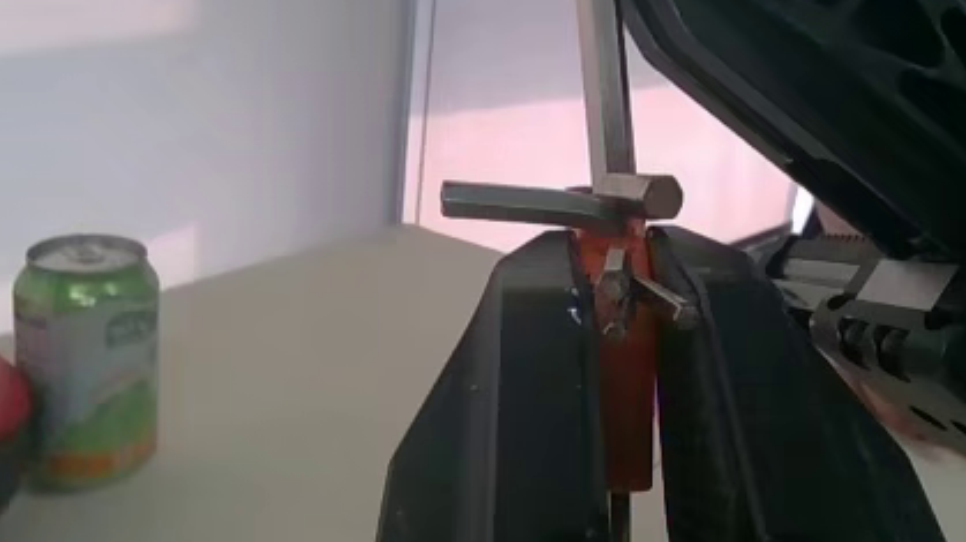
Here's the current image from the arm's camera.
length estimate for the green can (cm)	12.5
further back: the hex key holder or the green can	green can
